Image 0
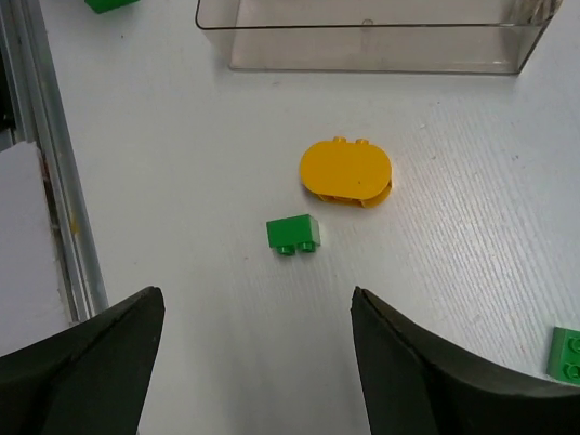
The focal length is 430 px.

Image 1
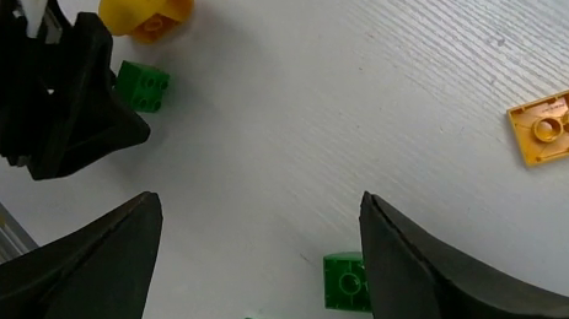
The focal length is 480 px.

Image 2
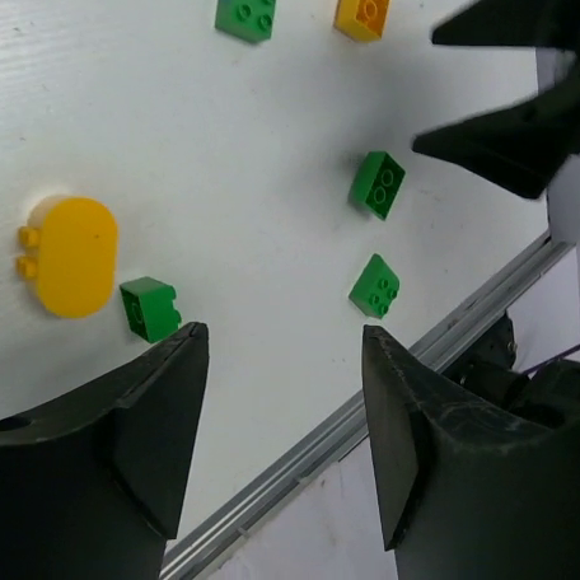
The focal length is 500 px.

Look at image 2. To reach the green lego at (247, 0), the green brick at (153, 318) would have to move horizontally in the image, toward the right.
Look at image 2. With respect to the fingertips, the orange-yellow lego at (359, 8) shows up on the right side of the frame.
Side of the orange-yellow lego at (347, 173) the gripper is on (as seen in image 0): left
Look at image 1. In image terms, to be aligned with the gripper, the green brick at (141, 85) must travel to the right.
